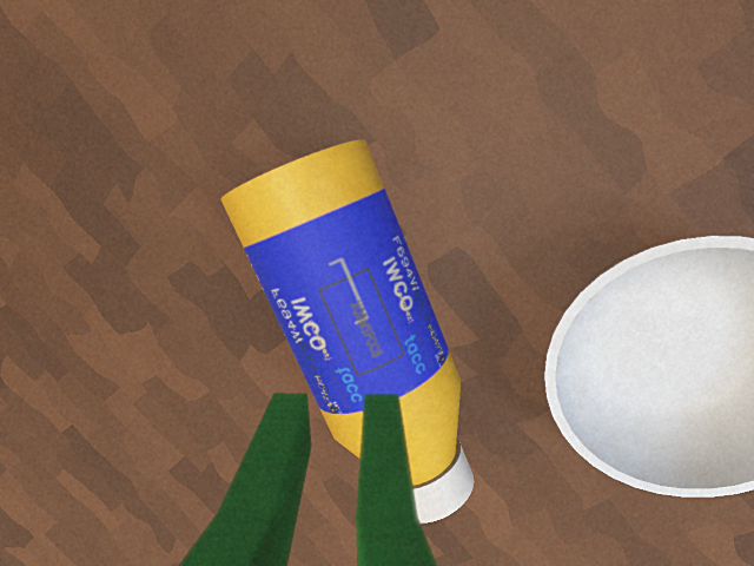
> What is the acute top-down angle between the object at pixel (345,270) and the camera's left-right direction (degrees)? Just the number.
67
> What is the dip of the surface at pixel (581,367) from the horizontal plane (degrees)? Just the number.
41
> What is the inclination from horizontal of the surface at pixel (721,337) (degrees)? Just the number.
0
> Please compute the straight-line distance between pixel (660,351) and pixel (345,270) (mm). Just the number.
108
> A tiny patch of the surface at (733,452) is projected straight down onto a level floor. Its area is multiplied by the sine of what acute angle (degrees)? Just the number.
29
